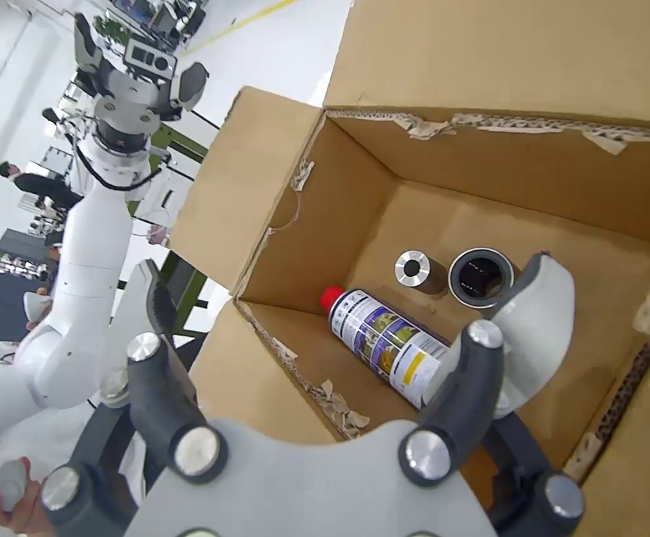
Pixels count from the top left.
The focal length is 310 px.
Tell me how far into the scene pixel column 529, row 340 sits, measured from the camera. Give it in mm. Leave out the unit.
79
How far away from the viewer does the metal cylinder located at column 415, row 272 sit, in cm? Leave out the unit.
32.7
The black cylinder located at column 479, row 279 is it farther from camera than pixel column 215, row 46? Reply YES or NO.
NO
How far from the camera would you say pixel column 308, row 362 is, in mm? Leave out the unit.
275
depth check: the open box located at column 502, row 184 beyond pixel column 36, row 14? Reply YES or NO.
NO
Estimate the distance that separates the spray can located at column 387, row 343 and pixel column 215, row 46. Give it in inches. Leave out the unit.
177.1
